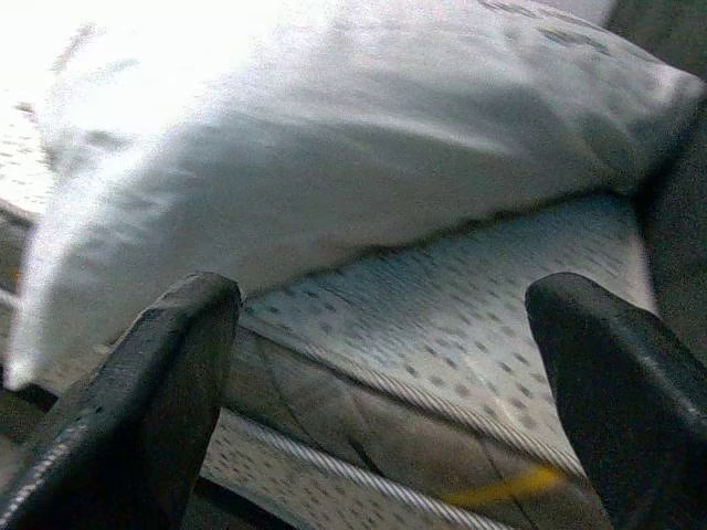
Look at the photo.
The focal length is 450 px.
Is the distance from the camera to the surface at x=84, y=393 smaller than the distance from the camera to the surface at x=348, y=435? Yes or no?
Yes

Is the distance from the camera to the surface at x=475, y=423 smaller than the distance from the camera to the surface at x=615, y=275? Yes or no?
Yes

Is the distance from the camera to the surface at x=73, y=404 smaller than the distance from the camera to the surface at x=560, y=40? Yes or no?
Yes

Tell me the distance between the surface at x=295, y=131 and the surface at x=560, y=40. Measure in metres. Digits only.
0.278

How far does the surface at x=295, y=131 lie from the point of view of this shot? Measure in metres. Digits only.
0.249

